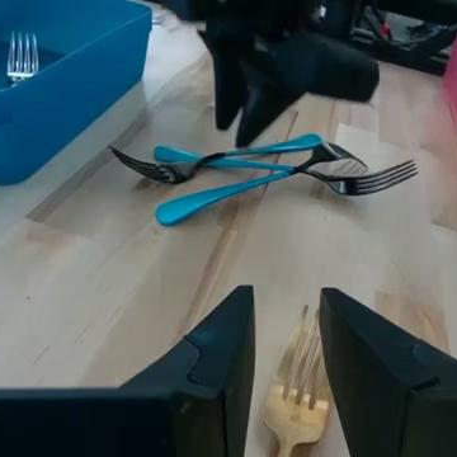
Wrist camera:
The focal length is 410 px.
Centering the tool tip on the gold fork located at [295, 380] calls for a sideways translation of 1.1 centimeters right.
In this camera frame, the fingers aim at the gold fork located at [295, 380] once they move down.
